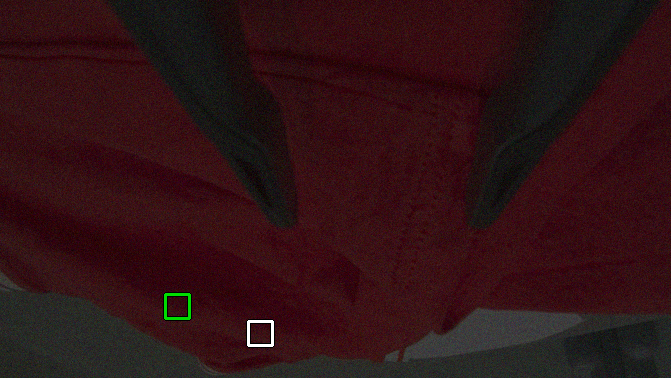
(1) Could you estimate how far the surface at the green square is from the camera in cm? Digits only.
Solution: 19
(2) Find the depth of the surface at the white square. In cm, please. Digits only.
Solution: 20
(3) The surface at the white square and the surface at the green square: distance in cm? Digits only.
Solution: 4
